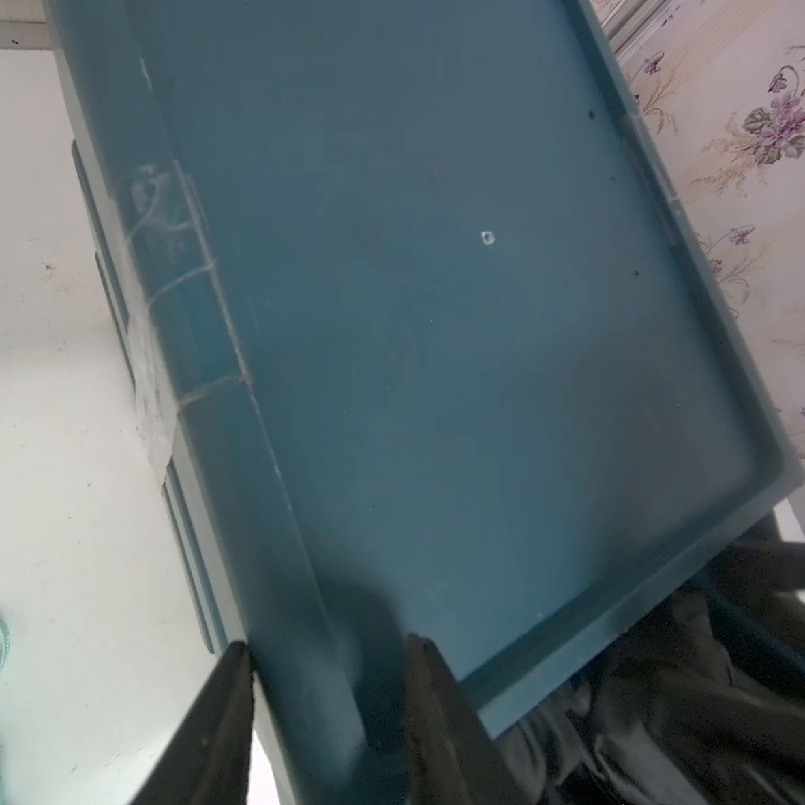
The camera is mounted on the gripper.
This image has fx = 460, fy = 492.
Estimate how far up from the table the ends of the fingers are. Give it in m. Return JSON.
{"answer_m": 0.222}

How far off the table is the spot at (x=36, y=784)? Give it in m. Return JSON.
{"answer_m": 0.000}

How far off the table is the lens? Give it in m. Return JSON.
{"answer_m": 0.321}

